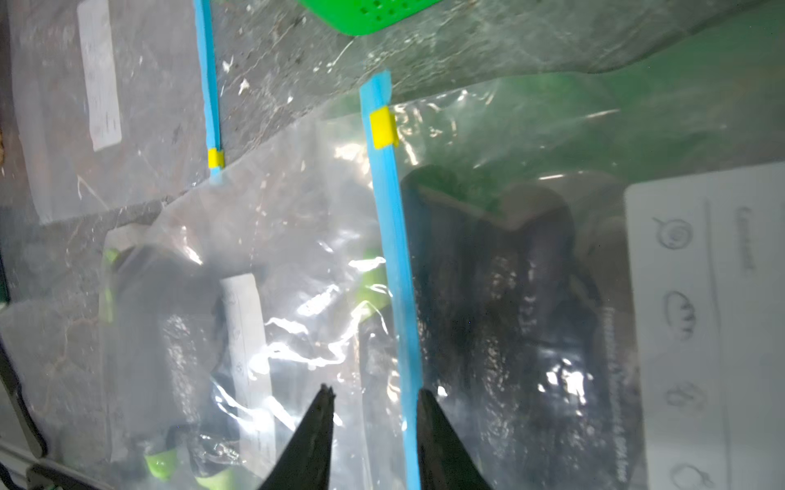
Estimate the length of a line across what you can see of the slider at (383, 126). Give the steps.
Physical size ≈ 1.5 cm
Edges: (380, 108), (387, 146)
Apparent size = √((387 - 380)² + (146 - 108)²) = 39 px
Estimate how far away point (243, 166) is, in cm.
21.1
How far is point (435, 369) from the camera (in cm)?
13.5
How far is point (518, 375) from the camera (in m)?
0.12
